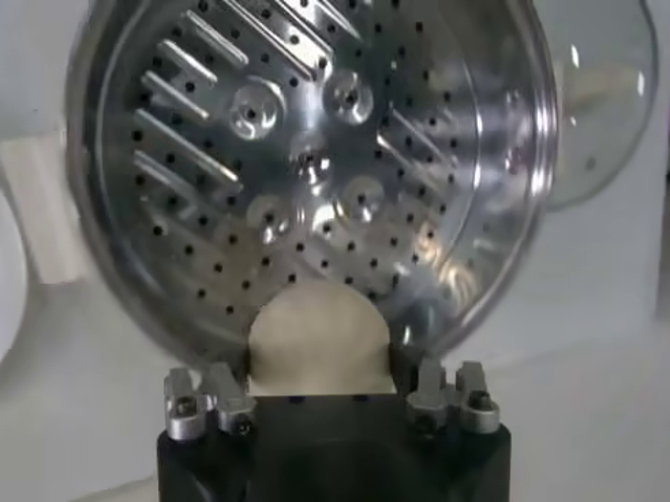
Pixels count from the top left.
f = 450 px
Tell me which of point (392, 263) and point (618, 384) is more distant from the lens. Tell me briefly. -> Of point (392, 263) and point (618, 384), the one with the larger depth is point (618, 384).
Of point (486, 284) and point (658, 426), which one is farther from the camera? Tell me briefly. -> Measured from the camera, the farther of point (658, 426) and point (486, 284) is point (658, 426).
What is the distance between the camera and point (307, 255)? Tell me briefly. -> The camera is separated from point (307, 255) by 341 mm.
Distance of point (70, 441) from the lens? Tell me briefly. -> From the lens, point (70, 441) is about 459 mm away.
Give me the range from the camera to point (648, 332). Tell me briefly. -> Point (648, 332) lies at roughly 690 mm from the camera.
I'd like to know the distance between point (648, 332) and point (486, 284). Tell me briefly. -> Going straight from point (648, 332) to point (486, 284) covers 525 mm.
